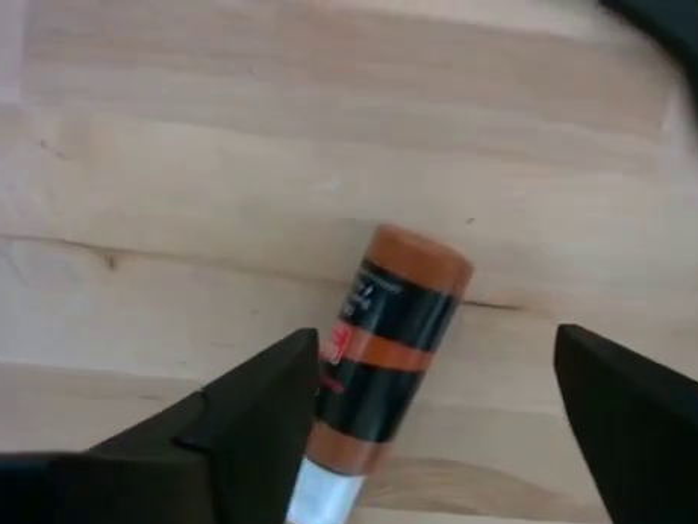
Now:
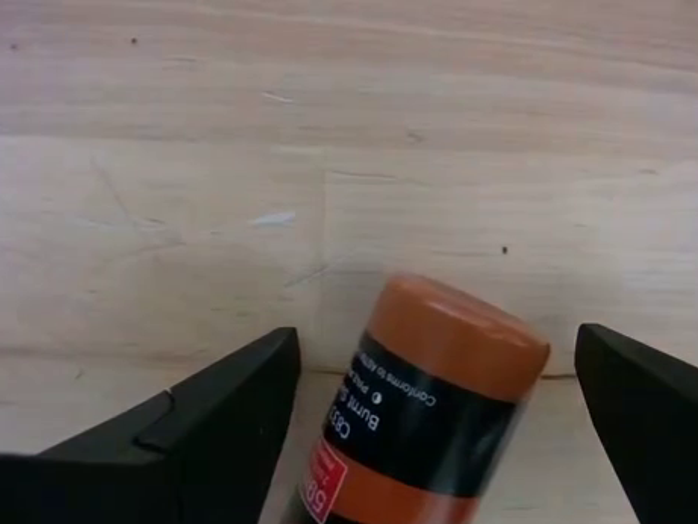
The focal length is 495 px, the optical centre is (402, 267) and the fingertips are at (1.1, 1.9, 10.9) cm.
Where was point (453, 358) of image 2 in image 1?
[414, 270]
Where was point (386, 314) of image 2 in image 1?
[376, 245]
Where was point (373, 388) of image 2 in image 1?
[367, 286]
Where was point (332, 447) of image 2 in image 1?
[342, 321]
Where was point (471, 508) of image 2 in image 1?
[427, 358]
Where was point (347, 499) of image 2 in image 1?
[352, 349]
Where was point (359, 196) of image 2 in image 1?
[378, 177]
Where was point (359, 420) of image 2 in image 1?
[359, 304]
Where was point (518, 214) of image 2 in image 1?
[480, 197]
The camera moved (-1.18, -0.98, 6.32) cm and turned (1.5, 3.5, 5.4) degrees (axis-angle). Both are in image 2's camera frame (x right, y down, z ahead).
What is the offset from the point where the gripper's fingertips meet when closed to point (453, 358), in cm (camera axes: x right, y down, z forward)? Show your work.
Match in image 1: (414, 270)
Lens distortion: small
Without the rotation = (414, 270) rotated by (-1.5, -3.5, -5.4) degrees = (385, 283)
Parallax in y = 283 - 358 = -75 px
Pixels from centre = 283 - 267 = 16 px
Depth = (focal length * move down - pixels from centre * move ahead) / parallax = (495 * (-0.98) - 16 * 6.32) / (-75) = (-485.1 - 101.12) / (-75) = -586.22 / (-75) = 7.8 cm
Right of the camera = (x - centre x) * depth / focal length = (453 - 402) * 7.8 / 495 = 0.8 cm
Down from the camera = (y - centre y) * depth / focal length = (358 - 267) * 7.8 / 495 = 1.4 cm
Offset = (right, down, depth) - fingertips = (0.8, 1.4, 7.8) - (1.1, 1.9, 10.9) = (-0.3, -0.5, -3.1) cm
Between the fingers? maybe
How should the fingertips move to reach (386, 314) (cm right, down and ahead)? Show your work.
Match in image 1: (376, 245)
Lens distortion: small
Without the rotation = (376, 245) rotated by (-1.5, -3.5, -5.4) degrees = (344, 262)
Parallax in y = 262 - 314 = -52 px
Pixels from centre = 262 - 267 = -5 px
Depth = (focal length * move down - pixels from centre * move ahead) / parallax = (495 * (-0.98) - (-5) * 6.32) / (-52) = (-485.1 - (-31.6)) / (-52) = -453.5 / (-52) = 8.7 cm
Right of the camera = (x - centre x) * depth / focal length = (386 - 402) * 8.7 / 495 = -0.3 cm
Down from the camera = (y - centre y) * depth / focal length = (314 - 267) * 8.7 / 495 = 0.8 cm
Offset = (right, down, depth) - fingertips = (-0.3, 0.8, 8.7) - (1.1, 1.9, 10.9) = (-1.4, -1.1, -2.2) cm
Between the fingers? maybe
